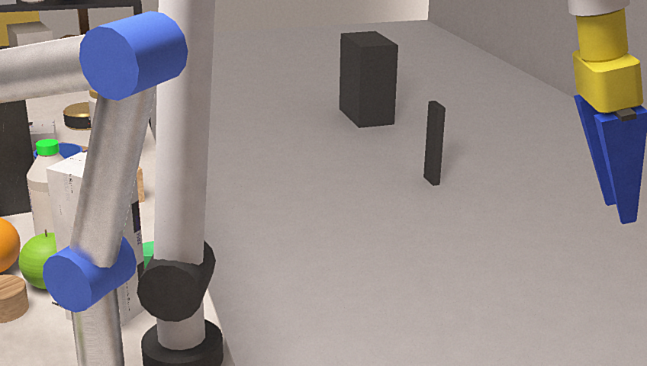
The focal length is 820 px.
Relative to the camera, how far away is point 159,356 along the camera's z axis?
0.888 metres

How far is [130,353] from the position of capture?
95.0cm

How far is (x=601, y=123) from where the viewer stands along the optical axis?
0.742 meters

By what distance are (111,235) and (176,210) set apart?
10.1 centimetres

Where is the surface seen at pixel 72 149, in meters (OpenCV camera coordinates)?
(-0.397, -0.054, 1.291)

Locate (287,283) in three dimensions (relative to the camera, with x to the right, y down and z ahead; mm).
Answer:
(-116, 321, 2614)

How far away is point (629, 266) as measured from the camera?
8.992 ft

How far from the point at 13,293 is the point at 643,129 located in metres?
0.745

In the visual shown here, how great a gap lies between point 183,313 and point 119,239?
14.6 centimetres

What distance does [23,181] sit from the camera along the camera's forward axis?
127.0 cm

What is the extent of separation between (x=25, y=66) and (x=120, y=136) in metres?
0.099

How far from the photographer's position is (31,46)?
2.267 feet

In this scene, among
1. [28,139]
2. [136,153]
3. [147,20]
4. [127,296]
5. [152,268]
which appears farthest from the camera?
[28,139]

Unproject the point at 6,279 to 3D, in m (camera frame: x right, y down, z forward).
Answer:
(-0.401, 0.122, 1.033)

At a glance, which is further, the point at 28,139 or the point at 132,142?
the point at 28,139

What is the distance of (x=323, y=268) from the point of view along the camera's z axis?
2702 millimetres

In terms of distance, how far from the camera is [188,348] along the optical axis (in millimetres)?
901

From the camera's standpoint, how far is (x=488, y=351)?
2284mm

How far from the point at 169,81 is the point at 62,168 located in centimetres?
23.1

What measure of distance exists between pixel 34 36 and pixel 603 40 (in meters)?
2.164

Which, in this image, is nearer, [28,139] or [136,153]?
[136,153]

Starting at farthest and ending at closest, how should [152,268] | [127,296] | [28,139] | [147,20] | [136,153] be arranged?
1. [28,139]
2. [127,296]
3. [152,268]
4. [136,153]
5. [147,20]
